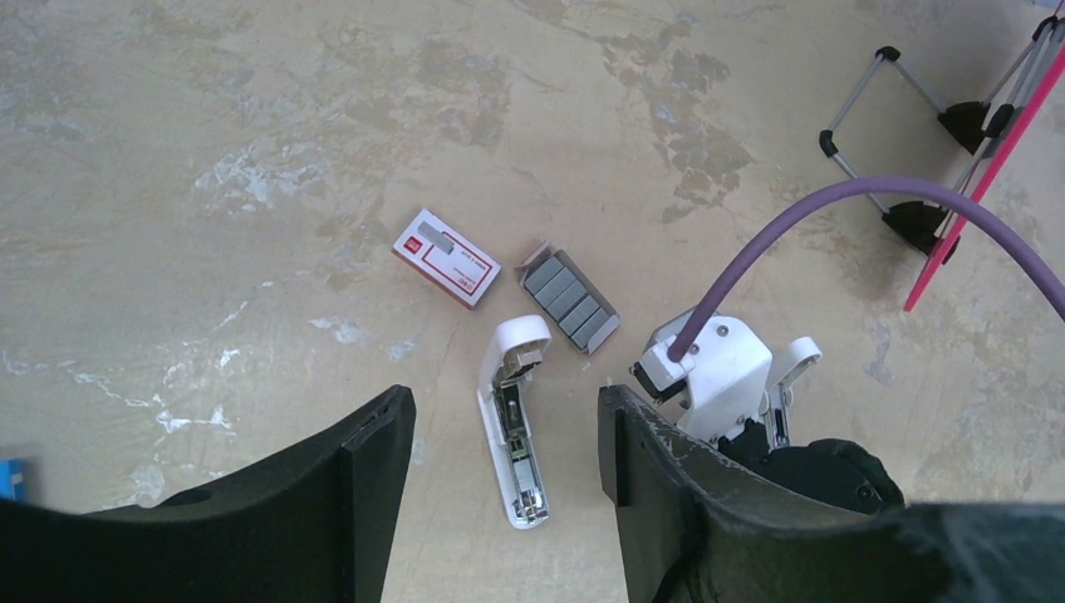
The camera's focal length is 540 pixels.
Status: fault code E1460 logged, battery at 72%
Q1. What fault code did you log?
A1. E1460

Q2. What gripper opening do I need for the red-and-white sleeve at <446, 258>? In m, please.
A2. 0.037 m

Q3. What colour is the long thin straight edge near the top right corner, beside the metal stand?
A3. It is bright pink.

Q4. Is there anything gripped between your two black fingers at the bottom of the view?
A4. No, your fingers are open and not gripping anything.

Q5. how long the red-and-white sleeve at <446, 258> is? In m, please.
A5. 0.070 m

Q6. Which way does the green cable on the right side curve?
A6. The cable is purple, not green; it arches up and to the right.

